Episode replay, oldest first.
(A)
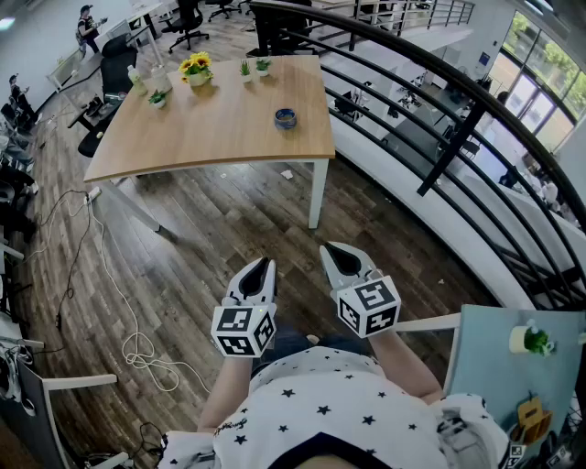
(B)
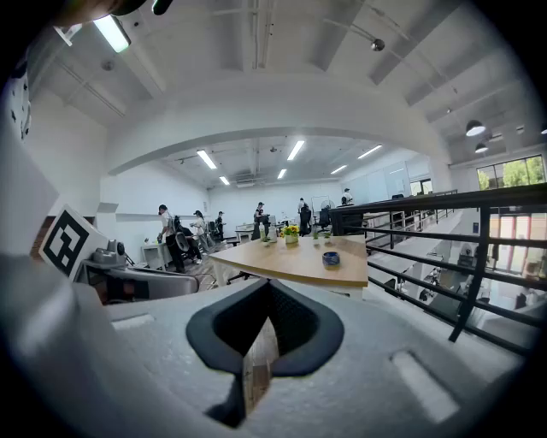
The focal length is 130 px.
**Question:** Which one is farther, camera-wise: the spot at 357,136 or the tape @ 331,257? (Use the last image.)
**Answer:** the spot at 357,136

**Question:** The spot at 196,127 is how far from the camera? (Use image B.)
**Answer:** 4.5 feet

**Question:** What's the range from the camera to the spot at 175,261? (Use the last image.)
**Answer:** 9.0 feet

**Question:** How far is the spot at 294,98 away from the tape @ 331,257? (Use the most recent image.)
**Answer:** 7.0 feet

